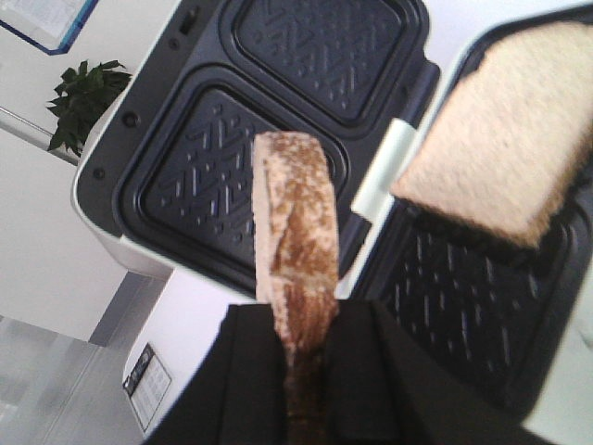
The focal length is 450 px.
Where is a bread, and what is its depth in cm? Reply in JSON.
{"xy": [503, 152], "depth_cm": 25.9}
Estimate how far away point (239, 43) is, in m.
0.297
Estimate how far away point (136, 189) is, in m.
0.275
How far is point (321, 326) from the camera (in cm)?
10.6
